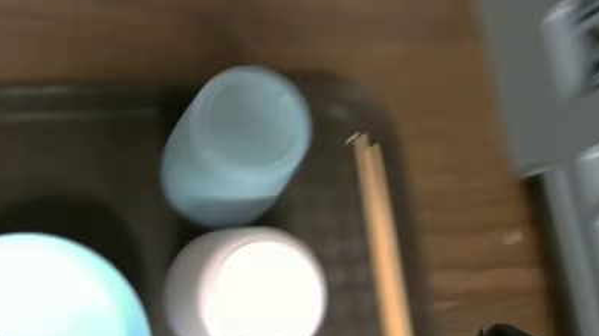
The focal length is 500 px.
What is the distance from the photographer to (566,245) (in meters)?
0.34

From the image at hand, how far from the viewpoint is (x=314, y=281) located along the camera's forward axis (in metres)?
0.22

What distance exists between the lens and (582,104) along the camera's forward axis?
322 mm

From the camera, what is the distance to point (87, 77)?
297mm

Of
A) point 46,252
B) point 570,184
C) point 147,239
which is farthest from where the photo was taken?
point 570,184

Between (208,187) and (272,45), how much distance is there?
0.14 m

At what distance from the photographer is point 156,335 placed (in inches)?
10.71

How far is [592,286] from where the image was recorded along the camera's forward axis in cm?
31.9

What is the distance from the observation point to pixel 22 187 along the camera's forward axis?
0.27 metres

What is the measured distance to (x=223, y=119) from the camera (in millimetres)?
227

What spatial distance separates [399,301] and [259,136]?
15.3 cm

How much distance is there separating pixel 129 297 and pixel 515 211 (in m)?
0.27

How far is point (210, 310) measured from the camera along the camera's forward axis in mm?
204

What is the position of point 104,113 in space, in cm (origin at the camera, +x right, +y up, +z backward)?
(-11.9, 3.3, -29.2)

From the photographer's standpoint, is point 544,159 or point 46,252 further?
point 544,159

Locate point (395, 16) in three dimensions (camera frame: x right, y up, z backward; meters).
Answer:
(0.069, 0.112, -0.379)

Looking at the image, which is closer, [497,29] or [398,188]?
[398,188]

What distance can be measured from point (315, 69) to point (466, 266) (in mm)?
167

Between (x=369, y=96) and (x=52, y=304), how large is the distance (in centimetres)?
24.2

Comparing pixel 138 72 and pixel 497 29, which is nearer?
pixel 138 72

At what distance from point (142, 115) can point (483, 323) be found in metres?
0.26

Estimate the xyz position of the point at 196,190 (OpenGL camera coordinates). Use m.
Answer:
(-0.052, -0.011, -0.245)

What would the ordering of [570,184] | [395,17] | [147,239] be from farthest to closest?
[395,17] → [570,184] → [147,239]
